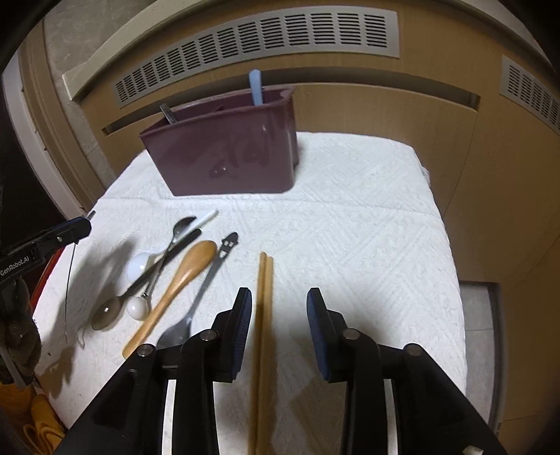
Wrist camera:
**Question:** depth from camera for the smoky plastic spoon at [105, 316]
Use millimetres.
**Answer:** about 160mm

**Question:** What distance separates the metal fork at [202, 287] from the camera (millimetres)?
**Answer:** about 180mm

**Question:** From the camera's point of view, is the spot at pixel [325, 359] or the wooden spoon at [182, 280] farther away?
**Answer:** the wooden spoon at [182, 280]

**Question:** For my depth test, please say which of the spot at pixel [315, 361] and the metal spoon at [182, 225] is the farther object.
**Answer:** the metal spoon at [182, 225]

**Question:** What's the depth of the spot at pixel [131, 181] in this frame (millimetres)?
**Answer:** about 353mm

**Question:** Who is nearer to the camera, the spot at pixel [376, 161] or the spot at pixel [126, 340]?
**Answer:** the spot at pixel [126, 340]

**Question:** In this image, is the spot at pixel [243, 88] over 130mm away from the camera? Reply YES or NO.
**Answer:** YES

